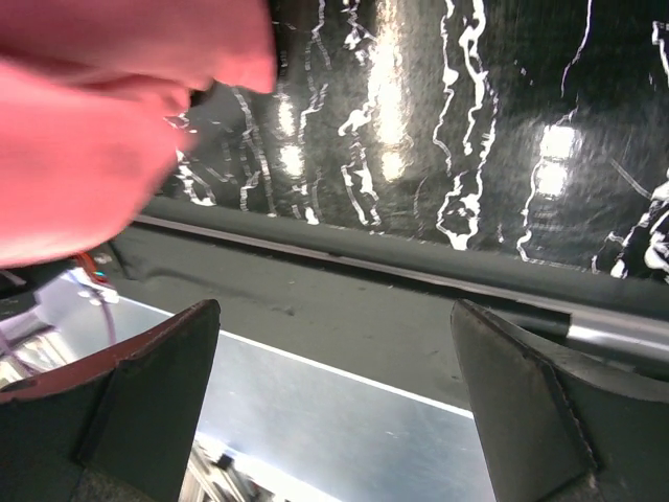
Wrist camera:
Measured from the camera, the farther of the spot at <358, 174> and the spot at <191, 208> is the spot at <191, 208>.
Between the spot at <294, 54> and the spot at <341, 327>, the nearer to the camera turns out to be the spot at <294, 54>.
The spot at <247, 42> has a depth from the camera of 209 millimeters.
Between the spot at <512, 69> and the spot at <120, 423>, the one more in the foreground is the spot at <120, 423>.
Going straight from the spot at <512, 69> to the spot at <247, 42> covers 131 millimeters.
